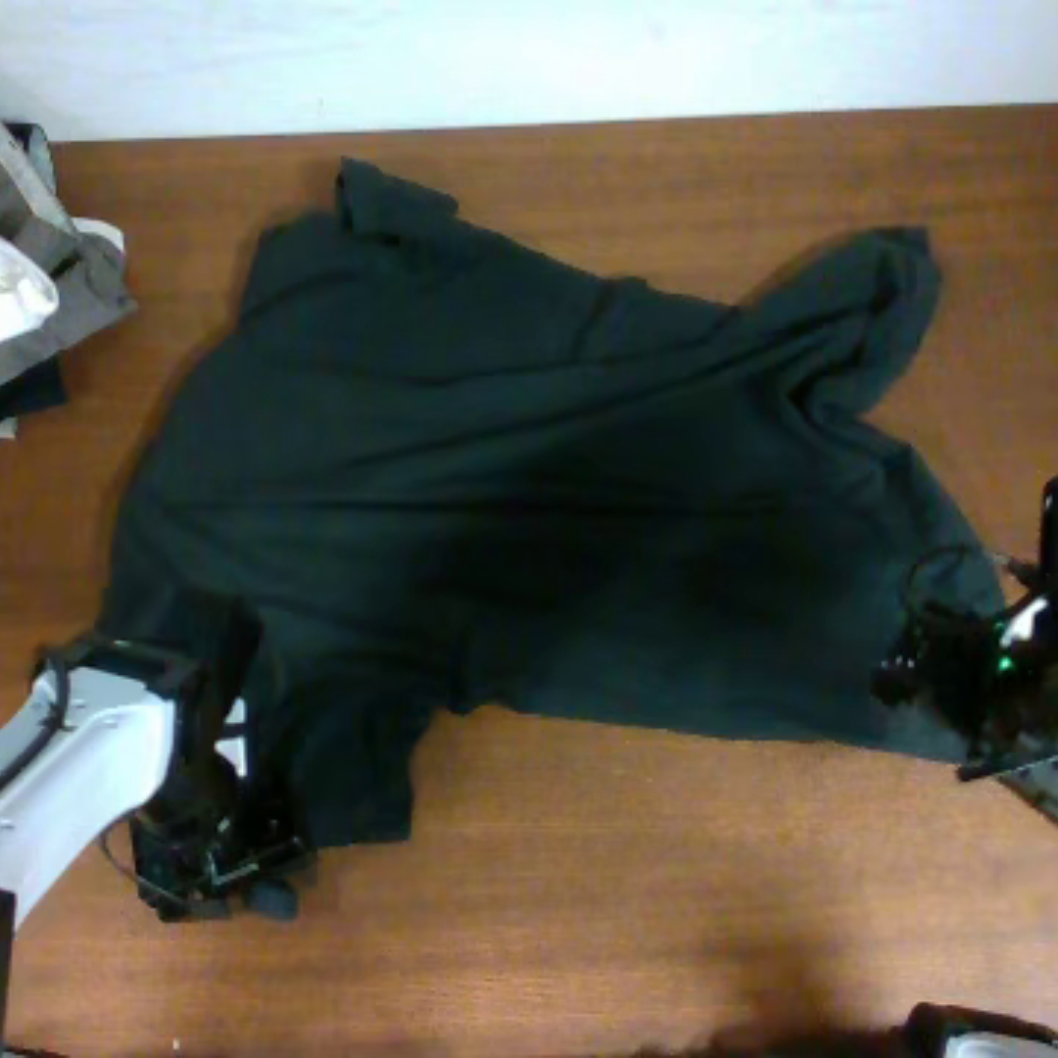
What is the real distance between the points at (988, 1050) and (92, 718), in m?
0.458
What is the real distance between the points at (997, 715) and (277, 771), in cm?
40.7
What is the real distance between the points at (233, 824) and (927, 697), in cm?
39.2
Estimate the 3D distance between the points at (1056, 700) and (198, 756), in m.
0.418
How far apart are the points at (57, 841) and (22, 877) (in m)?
0.040
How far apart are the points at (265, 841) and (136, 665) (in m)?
0.183
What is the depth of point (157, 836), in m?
0.746
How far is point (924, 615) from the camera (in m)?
0.765
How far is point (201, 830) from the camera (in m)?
0.746
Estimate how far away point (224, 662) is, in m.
0.751
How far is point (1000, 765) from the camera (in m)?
0.728
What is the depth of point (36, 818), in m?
0.514
